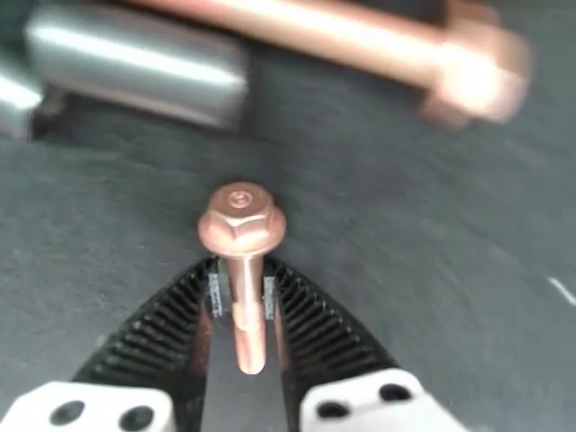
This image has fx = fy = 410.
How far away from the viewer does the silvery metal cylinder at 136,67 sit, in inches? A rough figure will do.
3 in
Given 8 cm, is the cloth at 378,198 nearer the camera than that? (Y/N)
N
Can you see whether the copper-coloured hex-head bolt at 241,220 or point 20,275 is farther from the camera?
point 20,275
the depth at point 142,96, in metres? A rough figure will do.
0.09 m
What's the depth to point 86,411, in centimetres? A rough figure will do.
7 cm
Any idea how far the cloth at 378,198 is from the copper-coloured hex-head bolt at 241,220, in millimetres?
35 mm
